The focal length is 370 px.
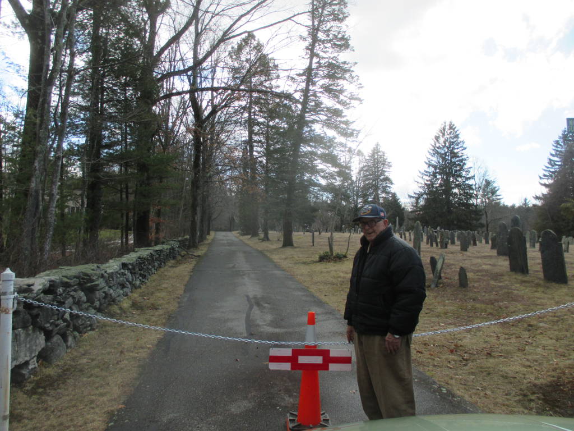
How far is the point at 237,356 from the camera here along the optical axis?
509 cm

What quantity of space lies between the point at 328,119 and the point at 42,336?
73.0 feet

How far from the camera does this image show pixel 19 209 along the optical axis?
369 inches

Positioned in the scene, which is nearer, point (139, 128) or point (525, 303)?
point (525, 303)

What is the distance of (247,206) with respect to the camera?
107 feet

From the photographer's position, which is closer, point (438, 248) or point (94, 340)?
point (94, 340)

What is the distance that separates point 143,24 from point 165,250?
350 inches

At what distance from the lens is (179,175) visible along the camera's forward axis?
25172 millimetres

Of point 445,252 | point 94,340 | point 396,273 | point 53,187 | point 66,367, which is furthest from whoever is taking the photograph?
point 445,252

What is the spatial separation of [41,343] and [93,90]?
1049 centimetres

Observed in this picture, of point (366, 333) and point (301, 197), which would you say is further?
point (301, 197)

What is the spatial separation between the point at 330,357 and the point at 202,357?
96.2 inches

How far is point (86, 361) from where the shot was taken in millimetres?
4840

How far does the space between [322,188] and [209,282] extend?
1533 centimetres

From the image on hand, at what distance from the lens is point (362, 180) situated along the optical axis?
57719mm

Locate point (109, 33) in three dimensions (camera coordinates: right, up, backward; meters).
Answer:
(-6.21, 6.35, -13.11)

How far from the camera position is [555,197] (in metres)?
41.8

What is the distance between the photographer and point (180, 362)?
484cm

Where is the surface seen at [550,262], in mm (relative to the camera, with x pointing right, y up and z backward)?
(6367, -1130, -9039)

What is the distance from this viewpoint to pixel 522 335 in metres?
5.73

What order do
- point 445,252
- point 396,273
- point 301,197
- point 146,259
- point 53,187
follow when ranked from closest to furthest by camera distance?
point 396,273 → point 53,187 → point 146,259 → point 445,252 → point 301,197

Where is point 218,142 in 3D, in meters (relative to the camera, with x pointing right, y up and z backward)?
(-4.18, 4.48, -22.95)

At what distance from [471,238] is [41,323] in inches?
953
